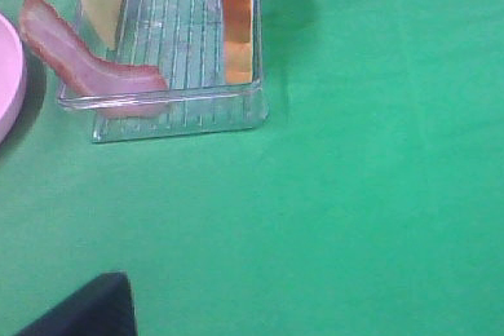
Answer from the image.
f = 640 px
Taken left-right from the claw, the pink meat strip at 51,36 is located 18.2cm left.
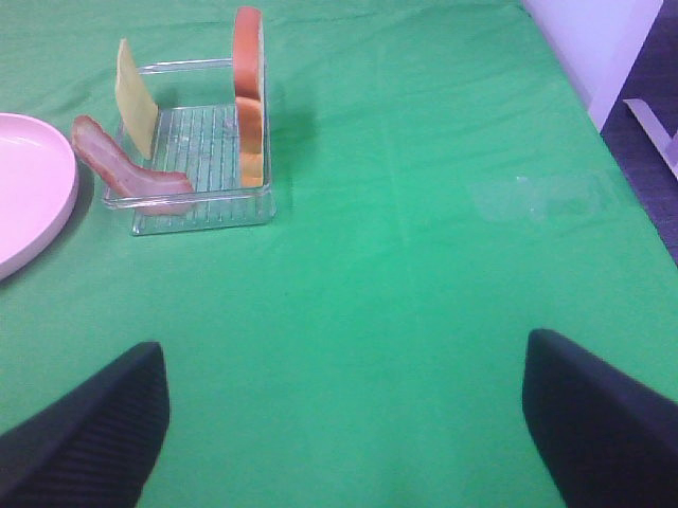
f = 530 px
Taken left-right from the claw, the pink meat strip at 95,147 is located 18.3cm left.
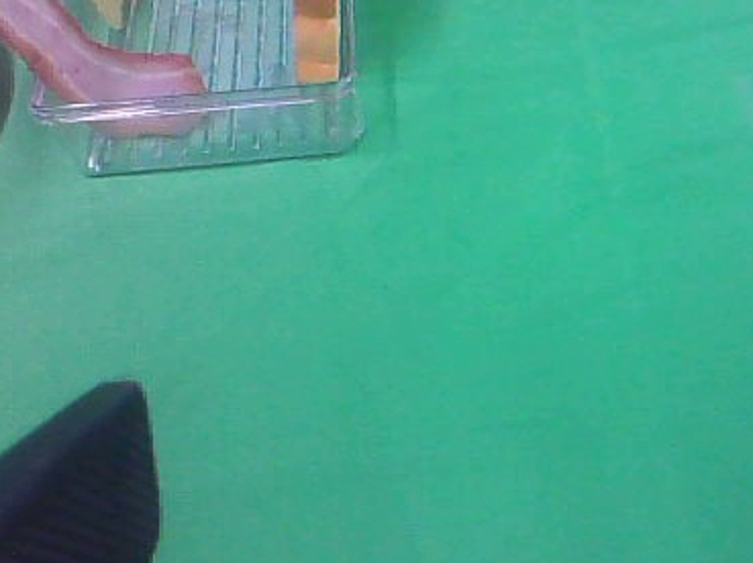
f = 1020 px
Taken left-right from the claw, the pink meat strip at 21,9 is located 18.2cm left.
